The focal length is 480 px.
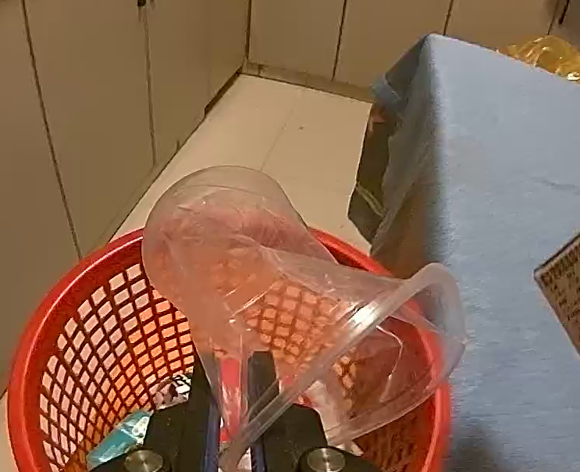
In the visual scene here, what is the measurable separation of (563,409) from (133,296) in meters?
0.26

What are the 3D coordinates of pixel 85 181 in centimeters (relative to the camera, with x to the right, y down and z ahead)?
(-44.2, -12.0, 97.2)

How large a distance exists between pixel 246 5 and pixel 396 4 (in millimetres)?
556

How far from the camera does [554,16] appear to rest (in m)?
1.37

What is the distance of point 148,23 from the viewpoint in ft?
3.33

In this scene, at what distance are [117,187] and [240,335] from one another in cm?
113.3

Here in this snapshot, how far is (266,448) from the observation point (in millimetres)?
85

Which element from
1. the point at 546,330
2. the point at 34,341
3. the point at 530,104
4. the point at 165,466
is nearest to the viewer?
the point at 165,466

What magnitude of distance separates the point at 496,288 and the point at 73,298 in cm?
24.2

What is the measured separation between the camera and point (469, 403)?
0.22m

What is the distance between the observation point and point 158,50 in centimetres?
112.3

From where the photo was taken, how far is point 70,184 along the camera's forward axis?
91.5cm

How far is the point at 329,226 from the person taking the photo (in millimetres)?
1338

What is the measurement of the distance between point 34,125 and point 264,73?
1.28 meters

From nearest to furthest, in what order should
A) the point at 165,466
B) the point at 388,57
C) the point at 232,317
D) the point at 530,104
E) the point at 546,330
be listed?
the point at 165,466 → the point at 232,317 → the point at 546,330 → the point at 530,104 → the point at 388,57

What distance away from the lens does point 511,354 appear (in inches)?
9.45

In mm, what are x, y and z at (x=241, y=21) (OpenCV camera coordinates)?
(-164, -795, 1650)

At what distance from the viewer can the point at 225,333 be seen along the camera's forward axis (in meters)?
0.10

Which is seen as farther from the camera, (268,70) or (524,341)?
(268,70)

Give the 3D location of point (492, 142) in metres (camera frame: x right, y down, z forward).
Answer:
(0.179, -0.081, 0.390)

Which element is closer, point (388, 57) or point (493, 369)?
point (493, 369)

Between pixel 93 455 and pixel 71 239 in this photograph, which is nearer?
pixel 93 455

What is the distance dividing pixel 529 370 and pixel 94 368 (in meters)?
0.25
